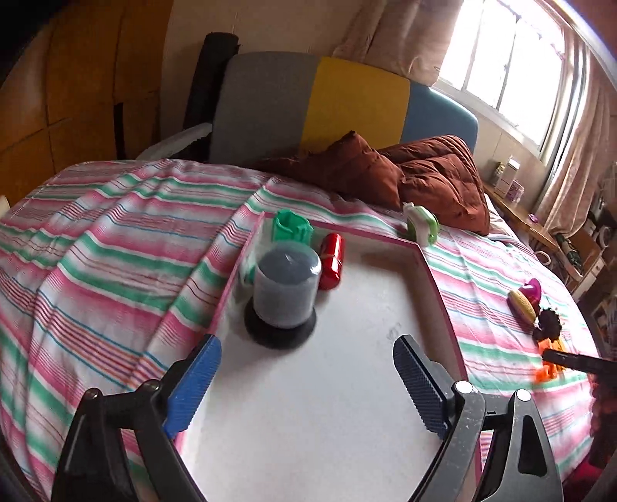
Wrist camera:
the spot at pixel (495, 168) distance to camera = 1.021 metres
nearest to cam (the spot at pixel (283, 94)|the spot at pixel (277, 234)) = the spot at pixel (277, 234)
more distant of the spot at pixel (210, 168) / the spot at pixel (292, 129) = the spot at pixel (292, 129)
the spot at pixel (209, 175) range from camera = 0.376 metres
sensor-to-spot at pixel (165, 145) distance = 0.557 metres
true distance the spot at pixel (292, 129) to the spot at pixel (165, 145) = 0.476 metres
